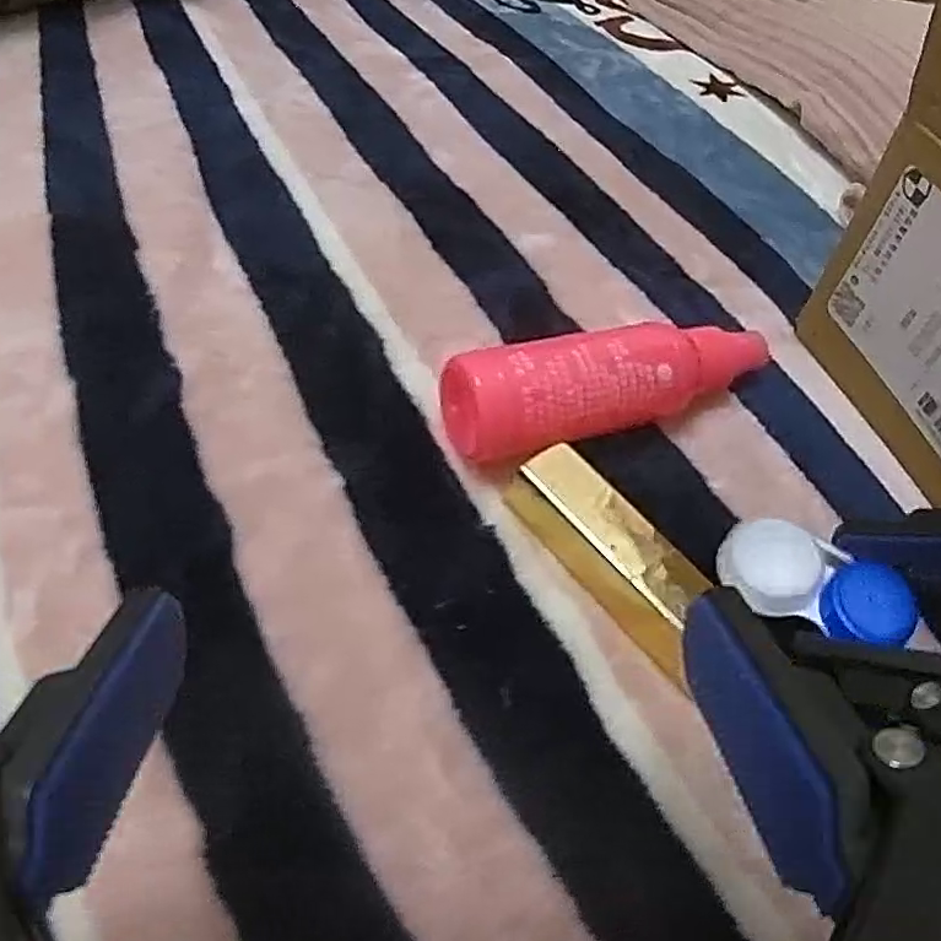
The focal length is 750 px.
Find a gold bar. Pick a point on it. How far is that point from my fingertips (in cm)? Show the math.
Where the fingertips would meet: at (434, 588), depth ≈ 13.1 cm
Gold bar: at (591, 528), depth ≈ 19.3 cm
Ahead = object depth - fingertip depth = 19.3 - 13.1 = 6.2 cm
Right of the fingertips ≈ 4.1 cm
Down from the fingertips ≈ 0.1 cm
Straight-line distance = √(ahead² + right² + down²) = √(6.2² + 4.1² + 0.1²) = 7.4 cm
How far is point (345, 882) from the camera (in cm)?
13.6
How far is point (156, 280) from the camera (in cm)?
25.2
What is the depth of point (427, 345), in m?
0.249
